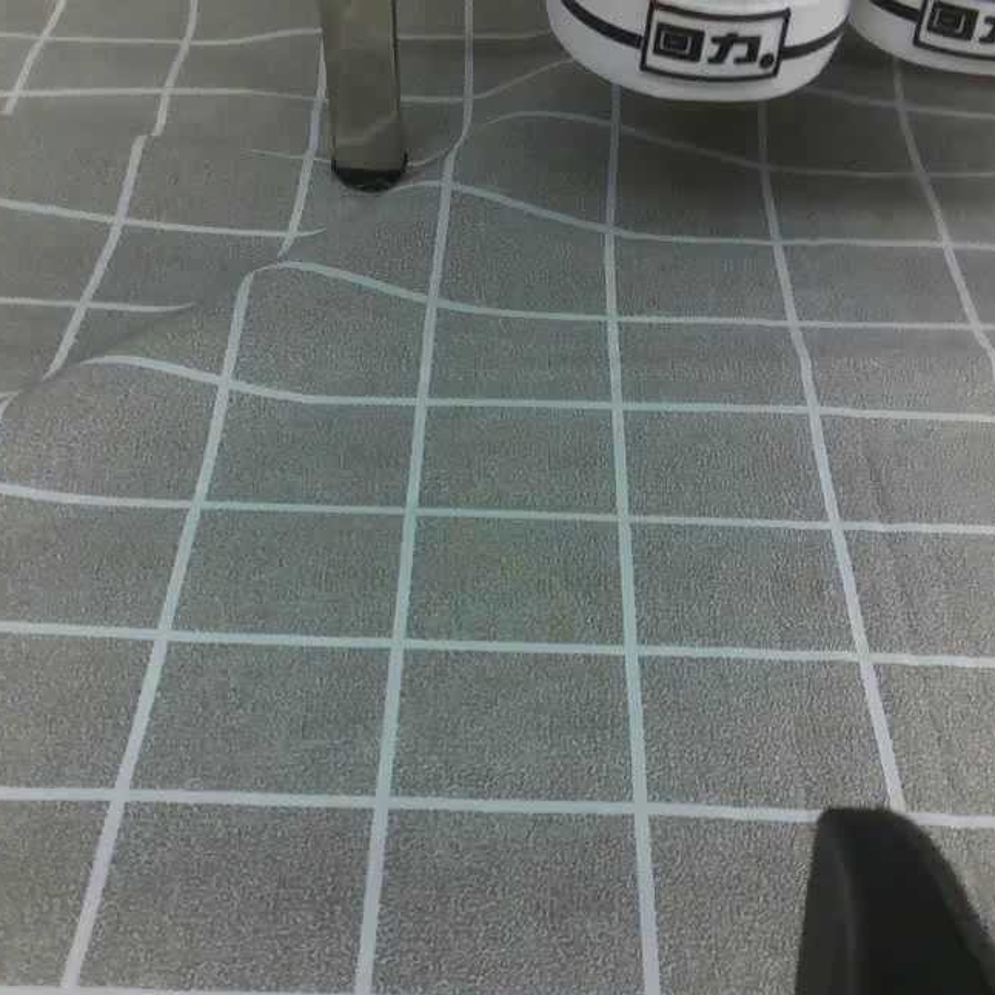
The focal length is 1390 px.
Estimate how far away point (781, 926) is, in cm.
24.8
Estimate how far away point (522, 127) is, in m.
0.444
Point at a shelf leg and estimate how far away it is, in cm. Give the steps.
Pixel: (365, 93)
Edge pixels: (325, 96), (400, 93)
Apparent size = √((400 − 325)² + (96 − 93)²) = 75 px
Actual size ≈ 2.3 cm
Distance = focal length × actual size / apparent size = 1390 × 2.3 / 75 = 42.6 cm
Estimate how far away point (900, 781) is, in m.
0.270
